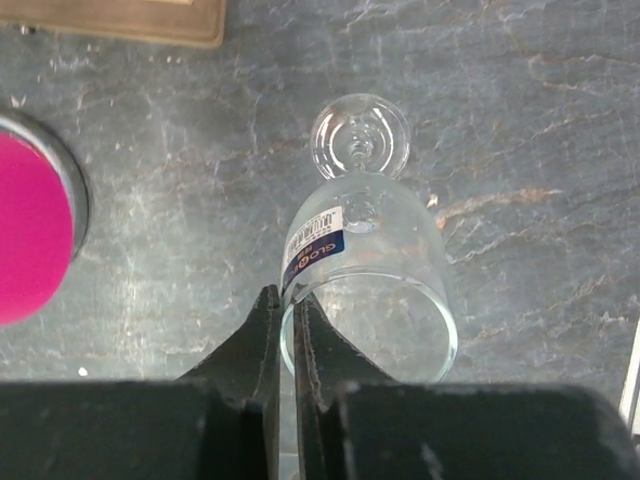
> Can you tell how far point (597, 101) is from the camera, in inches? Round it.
roughly 14in
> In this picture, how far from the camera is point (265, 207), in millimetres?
roughly 369mm
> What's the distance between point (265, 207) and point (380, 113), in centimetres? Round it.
roughly 11cm
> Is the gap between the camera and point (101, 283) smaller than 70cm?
yes
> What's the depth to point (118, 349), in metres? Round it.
roughly 0.38m
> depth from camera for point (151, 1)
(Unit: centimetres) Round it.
roughly 32cm
